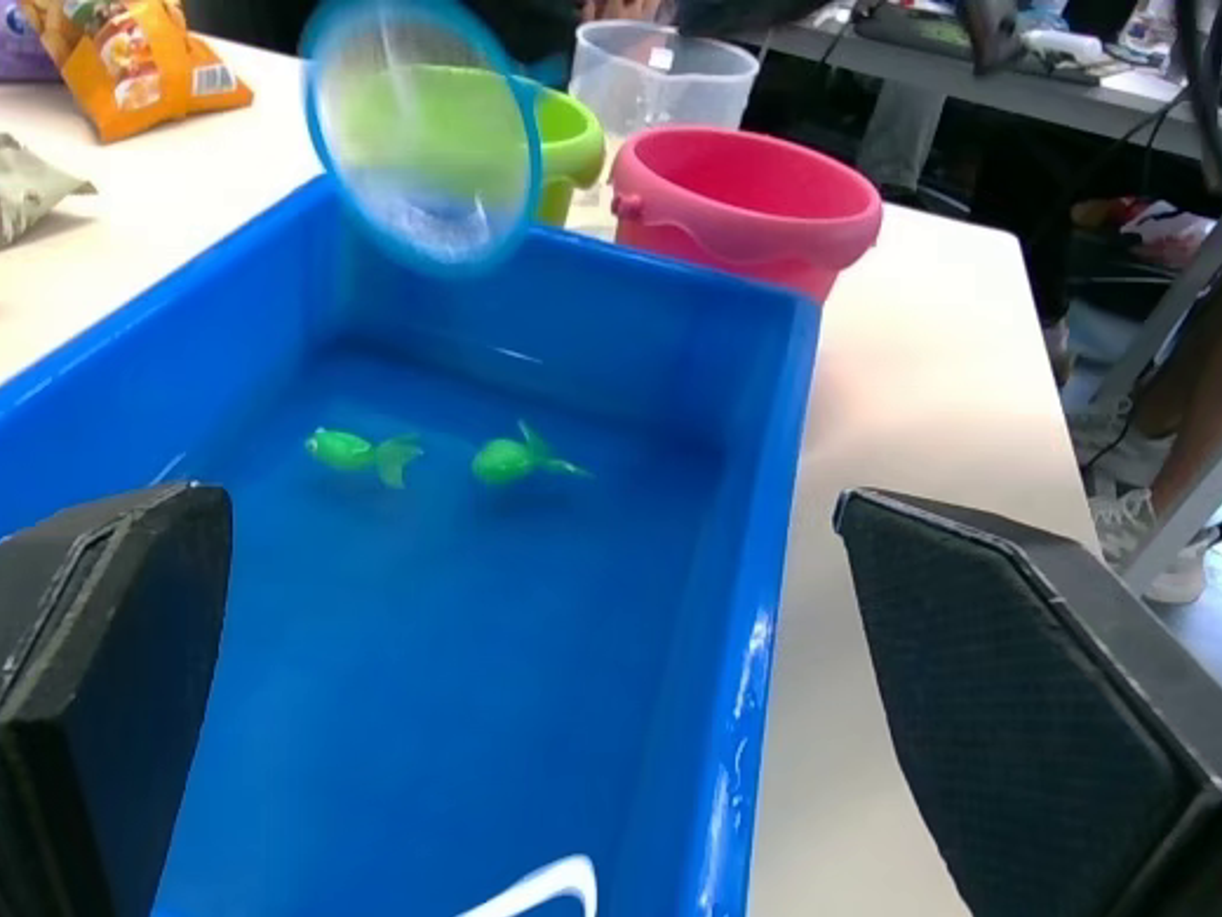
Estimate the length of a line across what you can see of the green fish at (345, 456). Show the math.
Real span ~ 3.4 cm
Edge pixels: (310, 454), (408, 462)
Apparent span = sqrt((408 - 310)**2 + (462 - 454)**2) = 98 px
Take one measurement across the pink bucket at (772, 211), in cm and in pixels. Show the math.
Real span ~ 10.8 cm
Edge pixels: (615, 167), (875, 241)
Apparent span = sqrt((875 - 615)**2 + (241 - 167)**2) = 270 px
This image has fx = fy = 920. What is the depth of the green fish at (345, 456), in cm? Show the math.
Depth = focal length * real span / apparent span = 920 * 3.4 / 98 = 31.9 cm
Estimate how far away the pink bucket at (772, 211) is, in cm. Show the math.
Depth = focal length * real span / apparent span = 920 * 10.8 / 270 = 36.8 cm
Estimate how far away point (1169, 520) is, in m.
1.24
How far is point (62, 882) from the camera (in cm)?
6.3
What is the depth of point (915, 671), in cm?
8.4
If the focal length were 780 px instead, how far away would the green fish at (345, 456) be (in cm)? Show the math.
Depth = focal length * real span / apparent span = 780 * 3.4 / 98 = 27.1 cm
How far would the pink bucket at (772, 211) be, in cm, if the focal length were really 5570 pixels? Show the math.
Depth = focal length * real span / apparent span = 5570 * 10.8 / 270 = 222.8 cm
